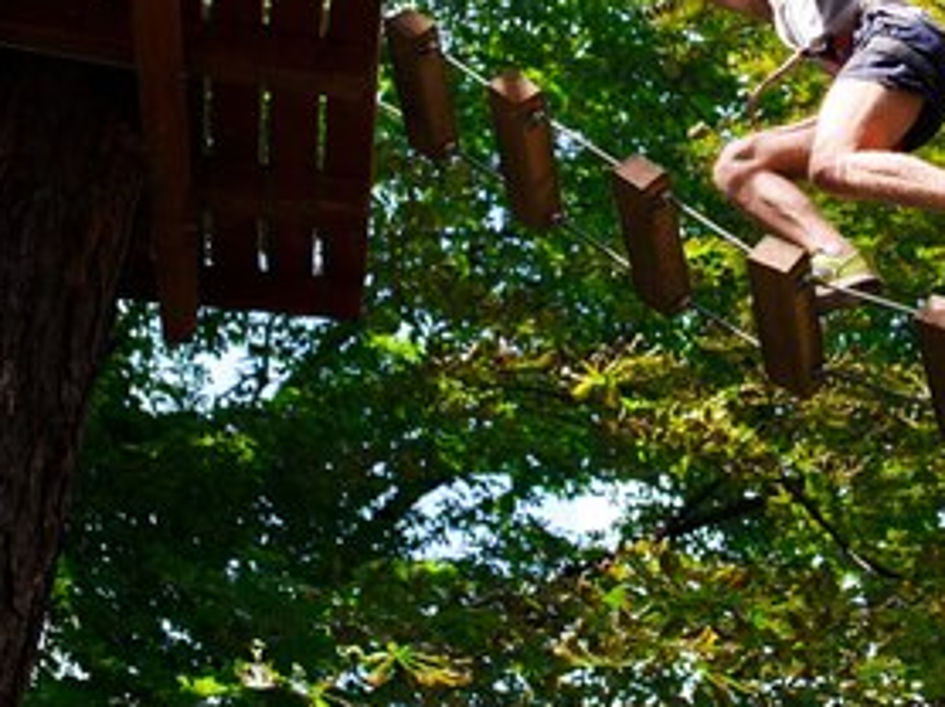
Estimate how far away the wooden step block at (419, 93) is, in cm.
557.4
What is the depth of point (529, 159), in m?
5.49
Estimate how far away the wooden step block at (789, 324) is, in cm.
514.6
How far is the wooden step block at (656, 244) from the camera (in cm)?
539.1
